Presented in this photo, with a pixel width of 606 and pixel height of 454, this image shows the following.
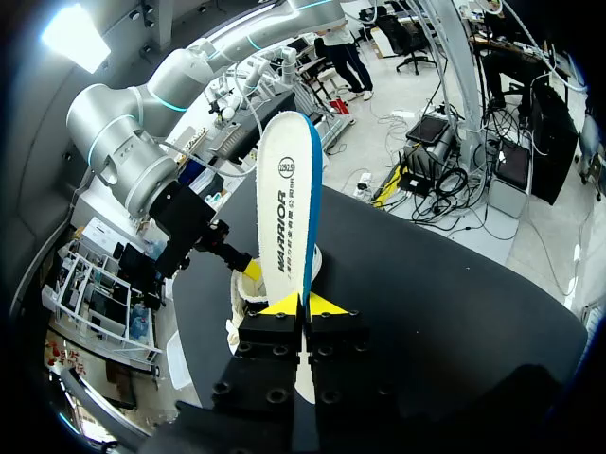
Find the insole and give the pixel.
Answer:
(289,207)

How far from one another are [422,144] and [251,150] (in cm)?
116.1

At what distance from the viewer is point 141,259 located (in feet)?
7.571

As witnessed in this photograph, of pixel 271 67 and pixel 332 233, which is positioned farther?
pixel 271 67

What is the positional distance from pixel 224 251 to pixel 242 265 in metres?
0.034

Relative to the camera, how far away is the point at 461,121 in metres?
0.794

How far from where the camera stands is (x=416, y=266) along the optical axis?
0.909 feet

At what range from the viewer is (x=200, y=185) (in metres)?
1.557

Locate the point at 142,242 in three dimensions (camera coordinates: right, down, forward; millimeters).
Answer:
(-3433, 415, 3193)

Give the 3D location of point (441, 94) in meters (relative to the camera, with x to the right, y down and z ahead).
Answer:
(1.442, -1.363, 1.408)

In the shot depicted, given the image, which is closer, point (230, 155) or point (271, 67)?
point (230, 155)

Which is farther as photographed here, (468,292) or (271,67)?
(271,67)

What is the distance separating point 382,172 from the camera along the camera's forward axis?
1.418m

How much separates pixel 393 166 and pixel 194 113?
4243 millimetres

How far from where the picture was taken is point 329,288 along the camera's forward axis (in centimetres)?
34.5

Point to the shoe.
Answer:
[239, 298]

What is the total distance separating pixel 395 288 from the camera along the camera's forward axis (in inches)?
11.01

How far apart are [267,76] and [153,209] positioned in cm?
216.2

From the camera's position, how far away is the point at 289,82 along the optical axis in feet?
5.238
